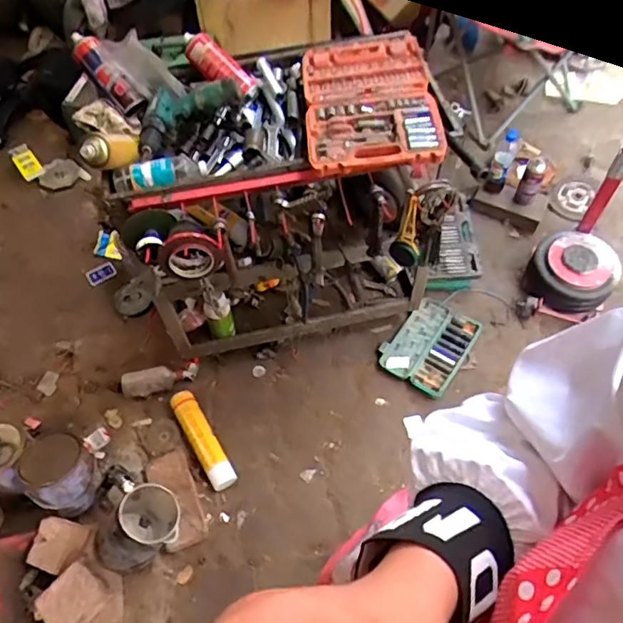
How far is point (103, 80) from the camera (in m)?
1.095
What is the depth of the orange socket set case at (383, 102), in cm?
106.8
